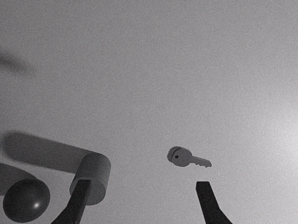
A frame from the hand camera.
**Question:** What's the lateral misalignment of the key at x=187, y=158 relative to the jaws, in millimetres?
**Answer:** 46 millimetres to the right

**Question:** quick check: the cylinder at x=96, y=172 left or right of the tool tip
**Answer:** left

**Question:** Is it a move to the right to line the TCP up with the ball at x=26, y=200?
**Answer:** no

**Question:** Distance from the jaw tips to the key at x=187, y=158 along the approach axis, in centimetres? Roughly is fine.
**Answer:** 8 centimetres

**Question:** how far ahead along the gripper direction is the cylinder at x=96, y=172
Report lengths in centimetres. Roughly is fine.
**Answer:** 5 centimetres

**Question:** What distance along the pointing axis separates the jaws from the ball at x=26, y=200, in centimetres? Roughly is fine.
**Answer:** 4 centimetres

